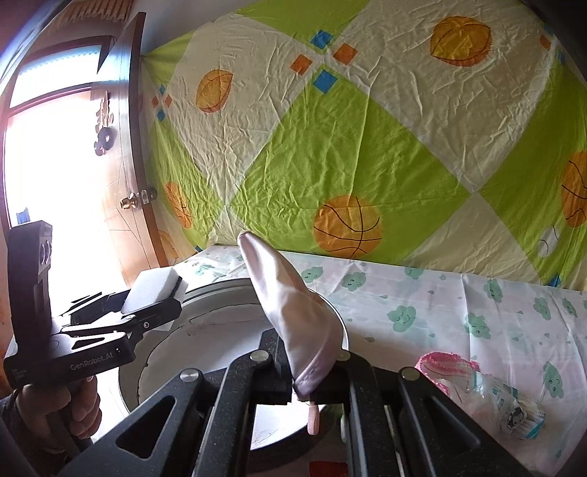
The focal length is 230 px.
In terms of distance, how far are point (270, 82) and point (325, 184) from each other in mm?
254

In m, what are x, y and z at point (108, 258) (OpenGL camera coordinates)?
(-1.445, -0.047, -1.285)

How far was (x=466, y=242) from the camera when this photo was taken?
349 mm

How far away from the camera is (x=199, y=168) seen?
0.561m

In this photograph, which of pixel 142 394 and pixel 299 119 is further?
pixel 299 119

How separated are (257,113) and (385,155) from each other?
0.917 ft

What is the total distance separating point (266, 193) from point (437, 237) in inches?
14.76

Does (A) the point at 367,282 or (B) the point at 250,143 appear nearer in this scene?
(A) the point at 367,282

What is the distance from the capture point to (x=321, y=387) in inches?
2.79

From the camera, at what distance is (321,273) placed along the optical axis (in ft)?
1.525

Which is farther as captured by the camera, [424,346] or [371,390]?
[424,346]

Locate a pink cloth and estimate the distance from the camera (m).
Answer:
[297, 316], 0.083 m

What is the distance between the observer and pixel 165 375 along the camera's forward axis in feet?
0.757

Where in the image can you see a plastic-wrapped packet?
(514, 411)

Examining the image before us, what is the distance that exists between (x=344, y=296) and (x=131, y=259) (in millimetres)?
1119

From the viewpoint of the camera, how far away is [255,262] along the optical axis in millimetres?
111

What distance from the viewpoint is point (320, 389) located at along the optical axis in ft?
0.229

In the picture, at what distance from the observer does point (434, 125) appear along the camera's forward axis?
0.275 meters

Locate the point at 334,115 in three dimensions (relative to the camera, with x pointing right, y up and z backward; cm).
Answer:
(6.8, 24.8, -35.0)
